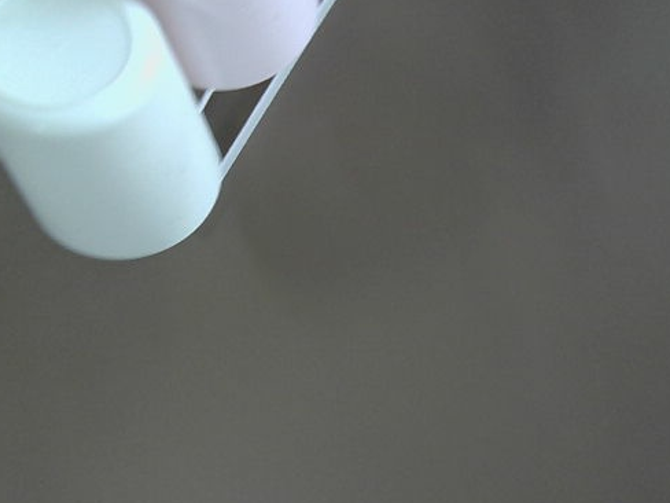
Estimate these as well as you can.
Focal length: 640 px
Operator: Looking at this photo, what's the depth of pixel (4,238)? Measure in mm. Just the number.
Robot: 289
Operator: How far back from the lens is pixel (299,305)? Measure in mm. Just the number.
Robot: 277
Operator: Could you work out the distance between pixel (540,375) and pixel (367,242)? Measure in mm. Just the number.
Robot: 93
